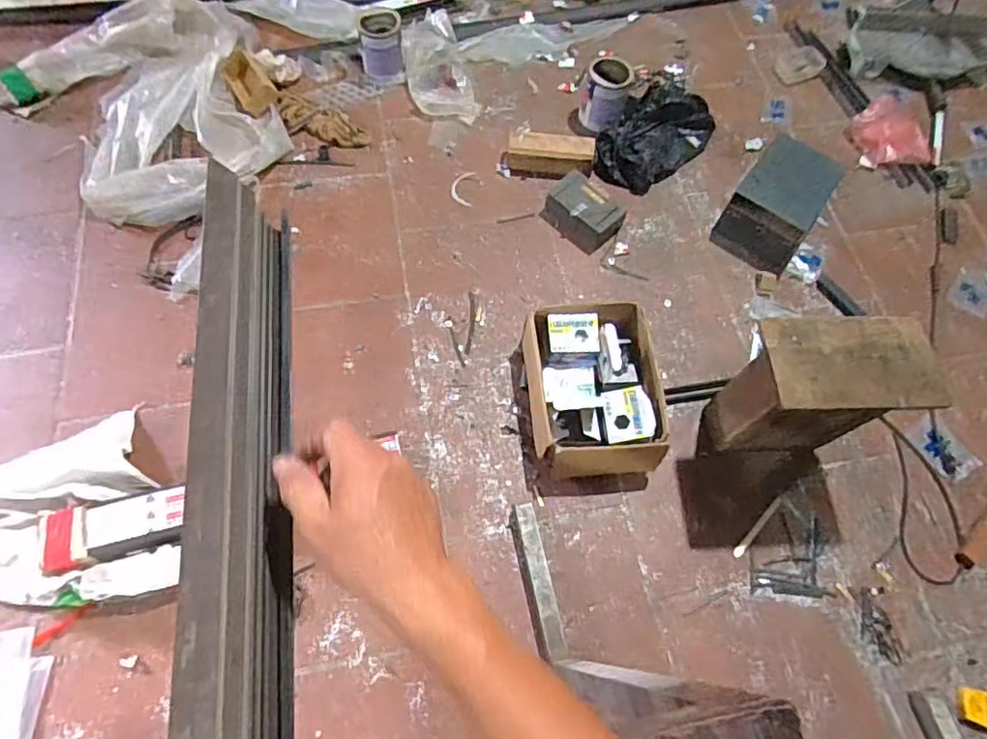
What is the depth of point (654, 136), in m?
1.646
